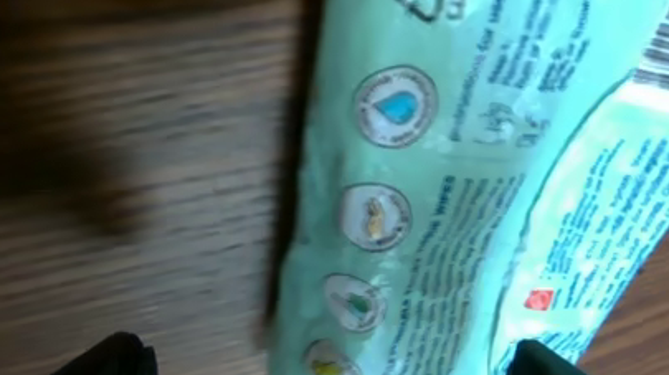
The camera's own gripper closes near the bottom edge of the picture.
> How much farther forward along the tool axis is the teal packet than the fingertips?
1.0 cm
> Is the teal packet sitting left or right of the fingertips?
right
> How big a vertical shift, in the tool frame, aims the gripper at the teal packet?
5.9 cm up
